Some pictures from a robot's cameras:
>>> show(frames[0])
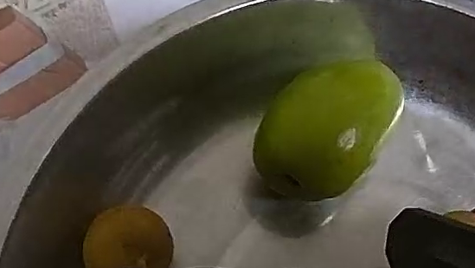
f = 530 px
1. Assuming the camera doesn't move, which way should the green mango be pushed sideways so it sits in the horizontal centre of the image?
Left.
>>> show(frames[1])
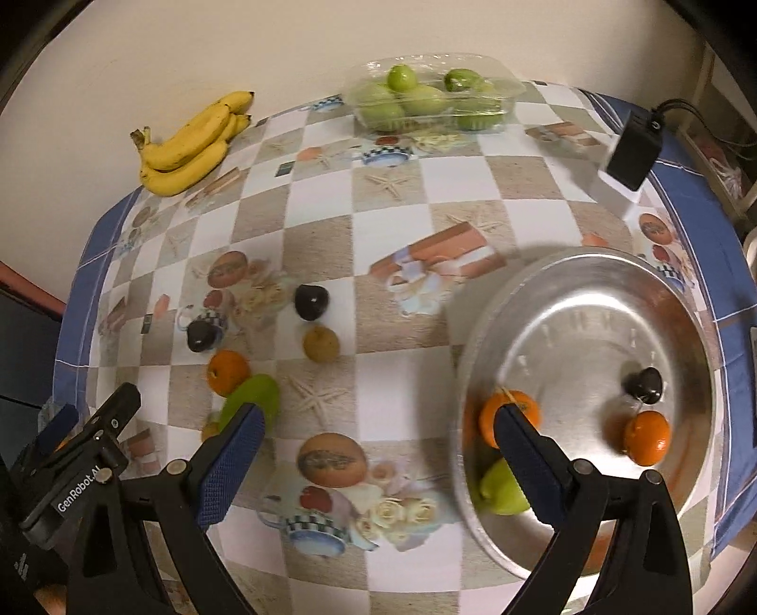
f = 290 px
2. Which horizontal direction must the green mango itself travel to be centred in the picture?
Left.
